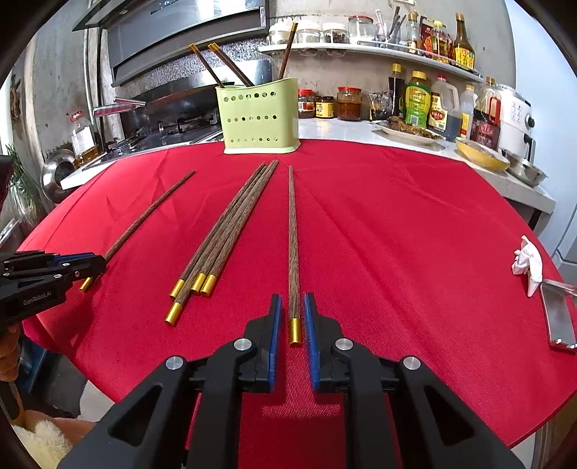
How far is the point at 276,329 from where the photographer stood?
88 mm

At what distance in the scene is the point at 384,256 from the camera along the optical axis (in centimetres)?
16.4

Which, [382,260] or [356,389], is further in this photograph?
[382,260]

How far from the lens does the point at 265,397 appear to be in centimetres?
9.2

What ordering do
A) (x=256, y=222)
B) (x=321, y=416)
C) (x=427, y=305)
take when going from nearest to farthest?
(x=321, y=416) → (x=427, y=305) → (x=256, y=222)

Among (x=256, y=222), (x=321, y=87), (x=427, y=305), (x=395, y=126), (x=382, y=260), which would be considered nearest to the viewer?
(x=427, y=305)

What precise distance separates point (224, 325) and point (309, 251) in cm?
8.5

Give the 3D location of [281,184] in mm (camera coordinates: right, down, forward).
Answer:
(-12, -76, 265)

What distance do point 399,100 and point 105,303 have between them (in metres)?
0.93

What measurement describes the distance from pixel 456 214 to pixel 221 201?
0.913ft

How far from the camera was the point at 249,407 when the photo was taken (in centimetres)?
8.8

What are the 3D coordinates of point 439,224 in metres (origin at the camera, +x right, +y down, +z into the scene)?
(0.155, -0.024, 0.195)

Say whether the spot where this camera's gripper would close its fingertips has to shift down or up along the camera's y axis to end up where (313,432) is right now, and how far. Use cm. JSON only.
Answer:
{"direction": "down", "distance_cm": 5.1}

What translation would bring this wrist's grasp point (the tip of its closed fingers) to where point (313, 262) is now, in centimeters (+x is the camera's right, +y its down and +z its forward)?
(1.6, -2.5, 3.4)

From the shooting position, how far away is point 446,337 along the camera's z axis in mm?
107

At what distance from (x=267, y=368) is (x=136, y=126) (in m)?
1.38

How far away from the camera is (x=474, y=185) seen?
27.5 centimetres

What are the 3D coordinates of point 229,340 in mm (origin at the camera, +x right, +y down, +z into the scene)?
(-36, 54, 118)

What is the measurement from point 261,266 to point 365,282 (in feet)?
0.25

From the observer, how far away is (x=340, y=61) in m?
0.60

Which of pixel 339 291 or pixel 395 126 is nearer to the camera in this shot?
pixel 339 291

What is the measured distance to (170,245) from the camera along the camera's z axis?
0.607 ft

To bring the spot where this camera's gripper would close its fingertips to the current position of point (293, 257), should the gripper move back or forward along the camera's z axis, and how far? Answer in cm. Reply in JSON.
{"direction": "forward", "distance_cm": 3.3}

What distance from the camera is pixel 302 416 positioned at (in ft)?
0.28

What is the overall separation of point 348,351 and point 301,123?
2.320ft

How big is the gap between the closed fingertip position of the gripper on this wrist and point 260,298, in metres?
0.02
